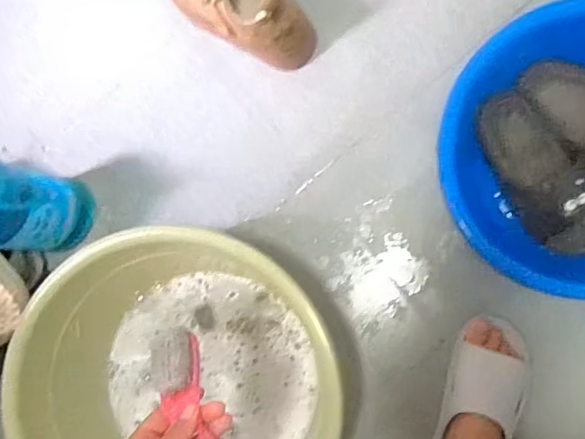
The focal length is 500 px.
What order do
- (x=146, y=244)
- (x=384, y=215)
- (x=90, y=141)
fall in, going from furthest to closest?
(x=90, y=141) > (x=384, y=215) > (x=146, y=244)

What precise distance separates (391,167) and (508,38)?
8.39 inches

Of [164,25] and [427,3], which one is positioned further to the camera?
[164,25]

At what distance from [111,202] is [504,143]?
560mm

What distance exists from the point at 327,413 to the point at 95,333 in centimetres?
34.9

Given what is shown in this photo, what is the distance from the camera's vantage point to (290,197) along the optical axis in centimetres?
74.2

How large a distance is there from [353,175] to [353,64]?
153 mm

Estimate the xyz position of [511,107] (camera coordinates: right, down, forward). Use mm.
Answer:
(277, -139, 626)

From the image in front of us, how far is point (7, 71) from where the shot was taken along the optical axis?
0.874 meters

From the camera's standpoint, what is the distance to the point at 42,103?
0.845 m

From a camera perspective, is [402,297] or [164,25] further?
[164,25]

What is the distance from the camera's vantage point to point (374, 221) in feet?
2.306

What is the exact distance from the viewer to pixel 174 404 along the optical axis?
420 millimetres

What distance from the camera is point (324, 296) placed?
2.346 ft

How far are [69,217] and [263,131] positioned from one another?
0.293 meters

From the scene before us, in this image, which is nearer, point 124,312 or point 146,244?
point 146,244

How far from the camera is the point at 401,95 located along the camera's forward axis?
718mm

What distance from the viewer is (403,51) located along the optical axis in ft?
2.381

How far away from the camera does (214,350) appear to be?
0.705m

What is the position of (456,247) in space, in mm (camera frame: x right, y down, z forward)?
(229, 40, 679)

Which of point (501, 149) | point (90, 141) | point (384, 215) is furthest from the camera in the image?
point (90, 141)

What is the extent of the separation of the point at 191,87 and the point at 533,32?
46.3cm

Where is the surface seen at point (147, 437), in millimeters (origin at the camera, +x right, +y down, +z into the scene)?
(-114, 175, 402)
